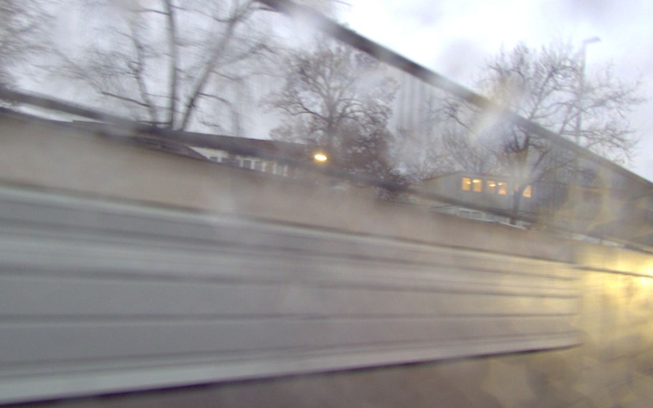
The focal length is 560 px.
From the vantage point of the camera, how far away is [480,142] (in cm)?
4274

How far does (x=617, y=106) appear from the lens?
3698 centimetres

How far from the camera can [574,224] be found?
21.0 ft

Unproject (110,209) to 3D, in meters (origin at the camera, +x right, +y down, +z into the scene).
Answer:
(-0.90, 0.02, 2.24)

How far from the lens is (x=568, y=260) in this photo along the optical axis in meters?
29.0

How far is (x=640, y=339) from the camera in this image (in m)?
7.19

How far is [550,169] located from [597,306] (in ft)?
128

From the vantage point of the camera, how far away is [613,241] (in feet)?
21.9

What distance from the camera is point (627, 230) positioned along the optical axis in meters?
7.76

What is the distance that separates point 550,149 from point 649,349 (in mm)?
35266

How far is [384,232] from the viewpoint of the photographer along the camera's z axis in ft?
67.4

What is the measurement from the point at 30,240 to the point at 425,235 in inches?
837

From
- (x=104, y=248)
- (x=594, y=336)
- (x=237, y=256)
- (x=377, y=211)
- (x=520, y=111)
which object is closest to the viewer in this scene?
(x=104, y=248)

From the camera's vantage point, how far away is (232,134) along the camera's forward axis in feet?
94.9

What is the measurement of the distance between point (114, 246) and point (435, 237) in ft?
70.0

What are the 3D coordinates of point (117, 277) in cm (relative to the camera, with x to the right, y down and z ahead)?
(-87, 29, 222)

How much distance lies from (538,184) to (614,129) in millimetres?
13834

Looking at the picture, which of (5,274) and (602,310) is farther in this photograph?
(602,310)

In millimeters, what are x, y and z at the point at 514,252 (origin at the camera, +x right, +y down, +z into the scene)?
(7764, 2034, 24951)

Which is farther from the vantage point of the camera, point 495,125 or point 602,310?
point 495,125

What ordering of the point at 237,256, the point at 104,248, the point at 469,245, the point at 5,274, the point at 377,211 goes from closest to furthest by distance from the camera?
1. the point at 5,274
2. the point at 104,248
3. the point at 237,256
4. the point at 377,211
5. the point at 469,245

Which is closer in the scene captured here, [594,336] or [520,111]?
[594,336]

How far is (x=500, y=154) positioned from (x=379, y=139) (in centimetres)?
1403
